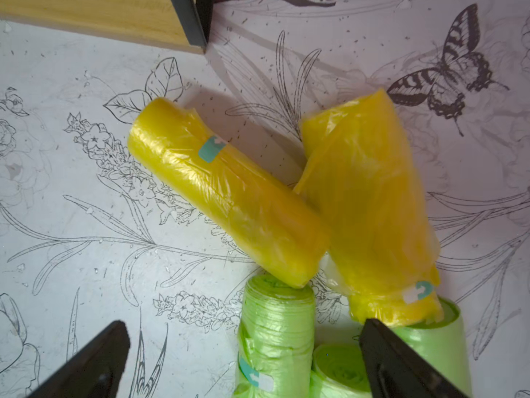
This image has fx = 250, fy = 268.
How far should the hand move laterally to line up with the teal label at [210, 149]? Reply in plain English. The side-to-side move that centers the gripper on the teal label at [210, 149] is 2.2 cm left.
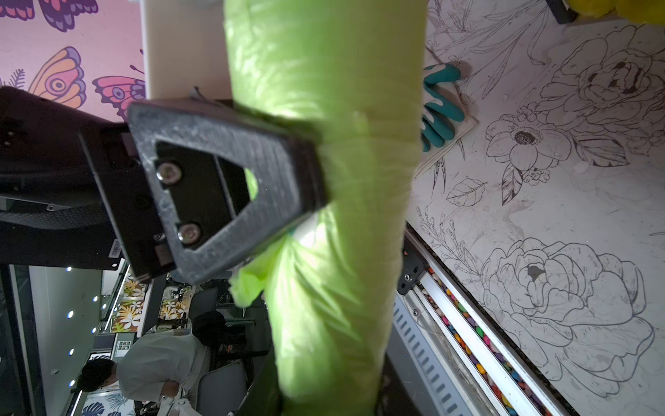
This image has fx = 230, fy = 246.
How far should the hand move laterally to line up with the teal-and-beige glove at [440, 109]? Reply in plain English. The side-to-side move that centers the gripper on the teal-and-beige glove at [440, 109] is 17.7 cm right.
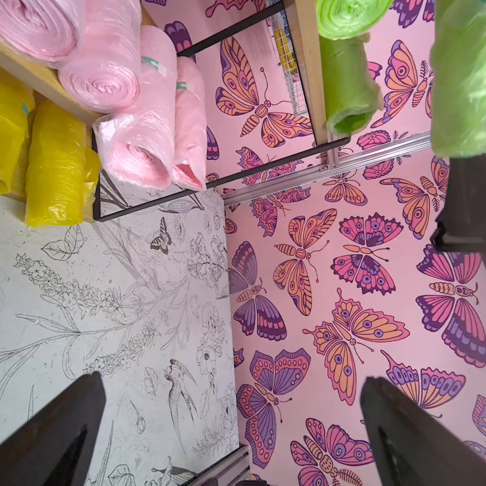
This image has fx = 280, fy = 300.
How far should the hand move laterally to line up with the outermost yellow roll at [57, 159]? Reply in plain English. The side-to-side move that centers the gripper on the outermost yellow roll at [57, 159] is 20.4 cm left.
